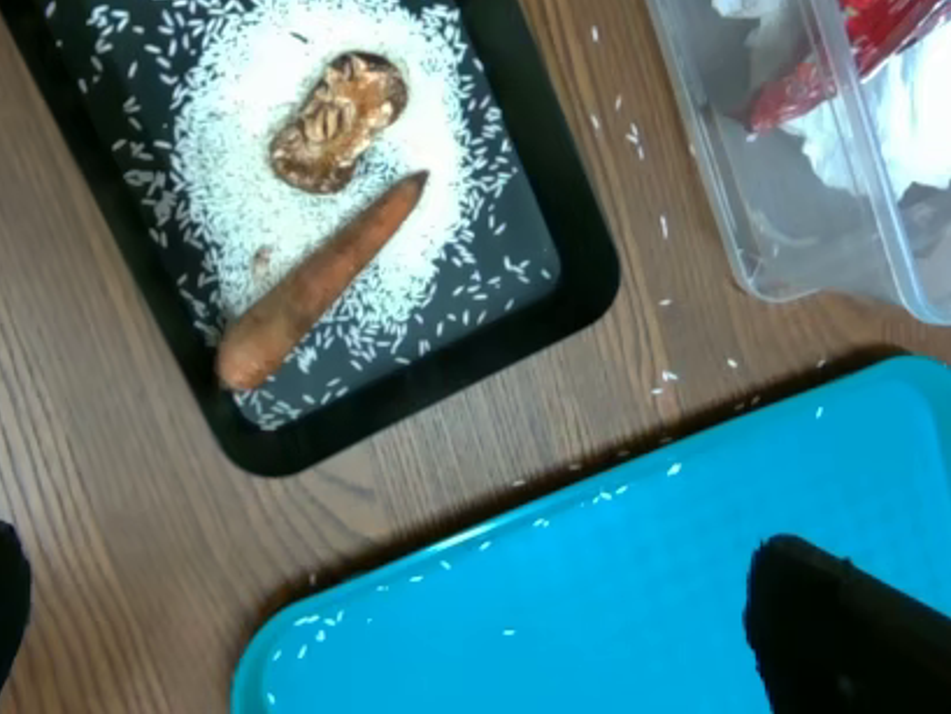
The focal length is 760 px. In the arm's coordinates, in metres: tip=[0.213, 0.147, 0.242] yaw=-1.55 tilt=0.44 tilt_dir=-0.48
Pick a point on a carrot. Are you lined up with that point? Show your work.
Carrot: at (277, 322)
Spot straight below the gripper: (269, 338)
Gap right in the image ≈ 0.003 m
Gap up in the image ≈ 0.006 m
Image right, in the arm's axes = (cos(yaw), sin(yaw)) = (cos(-1.55), sin(-1.55)) = (0.021, -1.000)
Image up, in the arm's axes = (-sin(yaw), cos(yaw)) = (1.000, 0.021)
Move = gap right · image right + gap up · image up = 0.003 · (0.021, -1.000) + 0.006 · (1.000, 0.021) = (0.006, -0.003) m
Goal = tip + move = (0.213, 0.147) + (0.006, -0.003) = (0.219, 0.144) m
Distance to move = √(0.006² + (-0.003)²) = 0.007 m
Lined up (within 0.02 m)? 0.007 < 0.02, so yes
